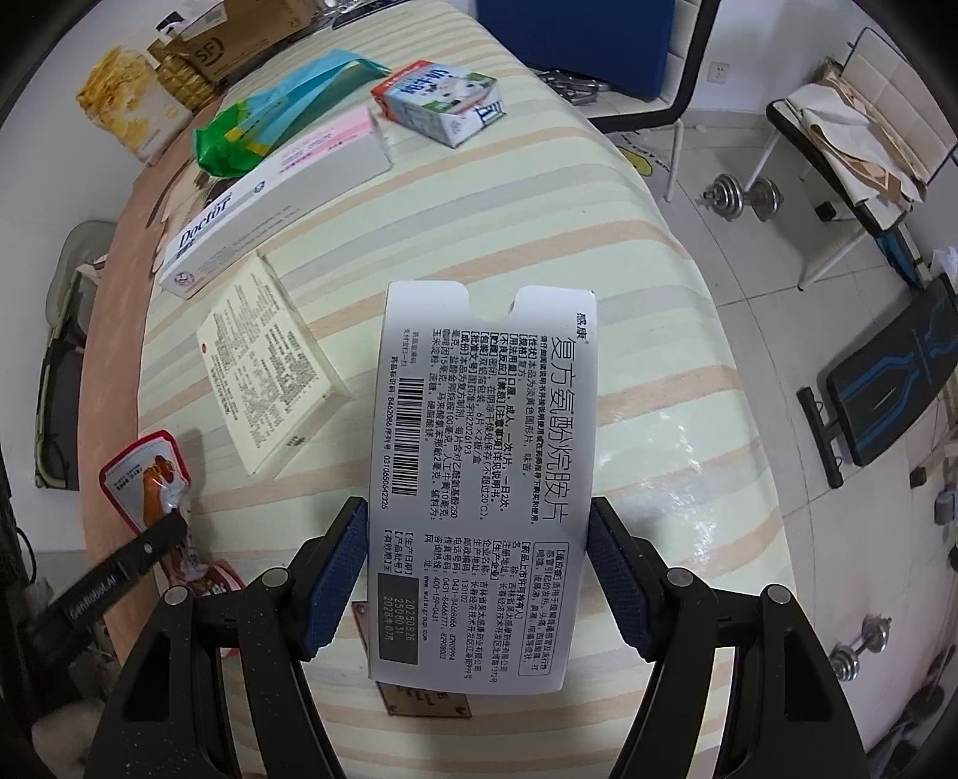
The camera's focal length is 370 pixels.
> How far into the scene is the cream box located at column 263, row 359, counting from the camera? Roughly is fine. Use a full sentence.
Seen from the camera, the cream box located at column 263, row 359 lies at a depth of 177 millimetres.
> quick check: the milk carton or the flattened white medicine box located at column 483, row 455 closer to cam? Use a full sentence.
For the milk carton versus the flattened white medicine box located at column 483, row 455, closer to the camera is the flattened white medicine box.
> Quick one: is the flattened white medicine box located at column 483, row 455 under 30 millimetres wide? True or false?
false
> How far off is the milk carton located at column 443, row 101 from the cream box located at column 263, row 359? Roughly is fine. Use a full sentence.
The direct distance between the cream box located at column 263, row 359 and the milk carton works out to 183 millimetres.
